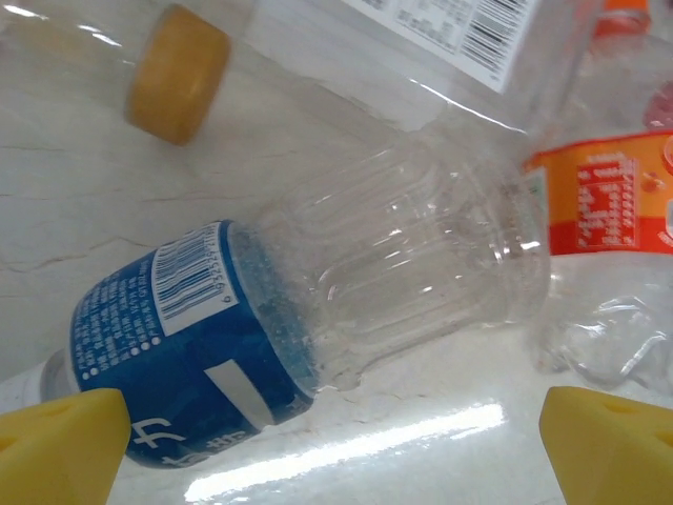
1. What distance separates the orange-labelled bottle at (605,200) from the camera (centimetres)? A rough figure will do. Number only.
14
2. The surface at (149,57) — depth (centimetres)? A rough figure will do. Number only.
11
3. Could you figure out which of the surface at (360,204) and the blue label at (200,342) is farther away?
surface at (360,204)
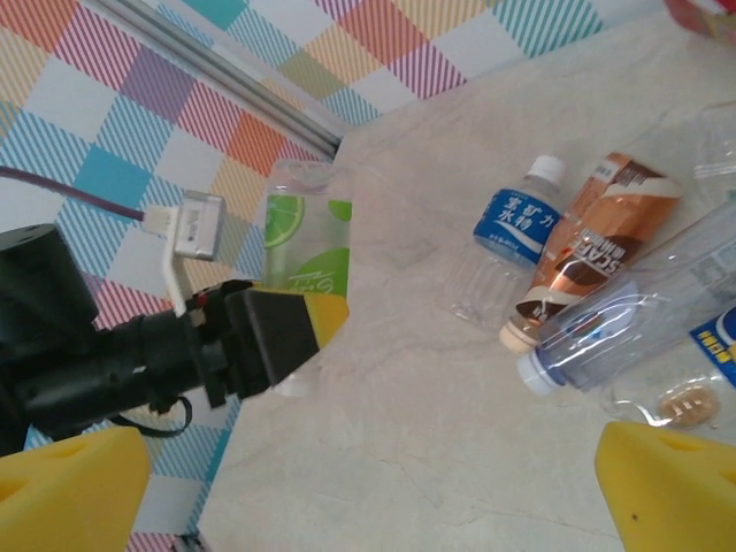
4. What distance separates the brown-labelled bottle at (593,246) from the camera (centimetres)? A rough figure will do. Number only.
31
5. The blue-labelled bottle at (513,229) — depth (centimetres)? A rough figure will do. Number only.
37
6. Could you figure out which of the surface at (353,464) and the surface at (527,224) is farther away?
surface at (353,464)
